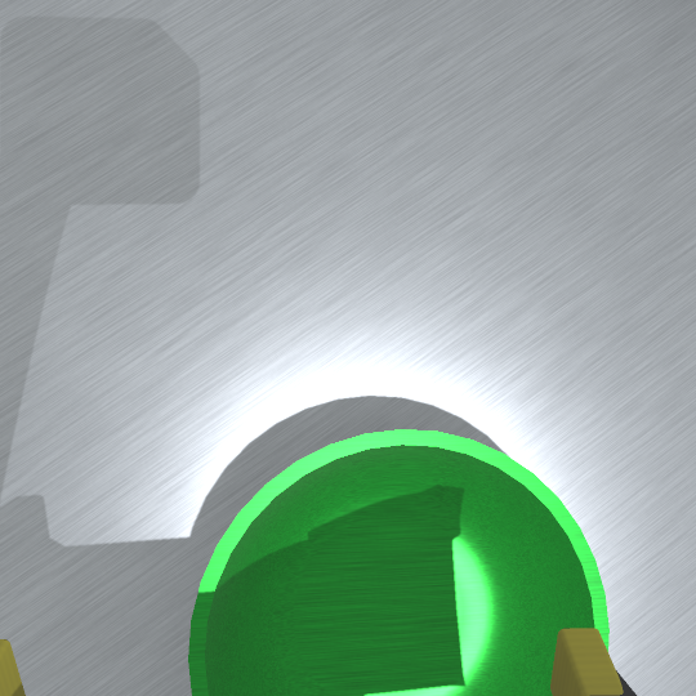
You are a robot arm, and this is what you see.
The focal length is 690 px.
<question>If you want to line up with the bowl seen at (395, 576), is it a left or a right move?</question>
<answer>right</answer>
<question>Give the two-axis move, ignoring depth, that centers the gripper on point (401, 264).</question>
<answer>2.2 cm to the right, then 3.8 cm up</answer>
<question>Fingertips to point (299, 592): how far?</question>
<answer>4.5 cm</answer>
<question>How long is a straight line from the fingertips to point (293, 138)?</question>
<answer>10.7 cm</answer>
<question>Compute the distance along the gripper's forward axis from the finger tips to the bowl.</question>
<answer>4.1 cm</answer>
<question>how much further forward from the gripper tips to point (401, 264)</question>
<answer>7.5 cm</answer>
